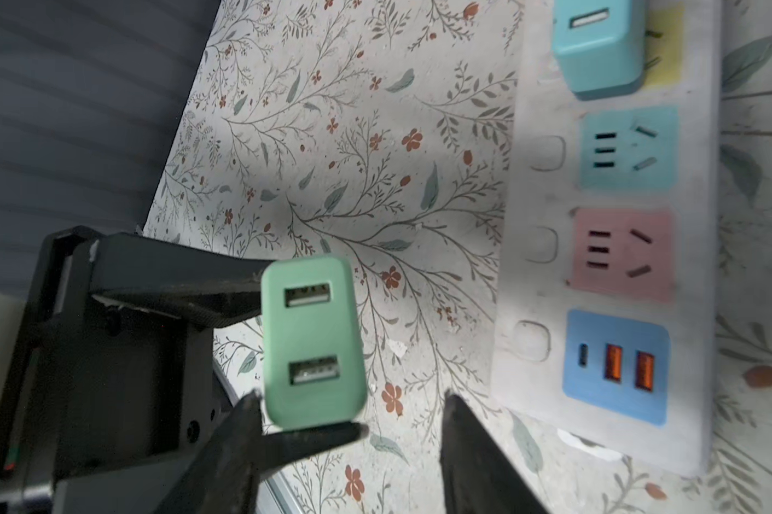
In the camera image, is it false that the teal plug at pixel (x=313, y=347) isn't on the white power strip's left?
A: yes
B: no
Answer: A: yes
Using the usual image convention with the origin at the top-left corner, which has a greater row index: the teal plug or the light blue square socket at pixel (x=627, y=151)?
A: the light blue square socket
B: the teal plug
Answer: B: the teal plug
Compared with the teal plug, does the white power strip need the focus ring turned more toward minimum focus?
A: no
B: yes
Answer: A: no
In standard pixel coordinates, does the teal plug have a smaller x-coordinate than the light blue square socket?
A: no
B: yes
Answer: B: yes
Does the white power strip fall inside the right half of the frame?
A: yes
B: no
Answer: A: yes
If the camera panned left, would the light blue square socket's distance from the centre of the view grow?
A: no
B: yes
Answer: B: yes
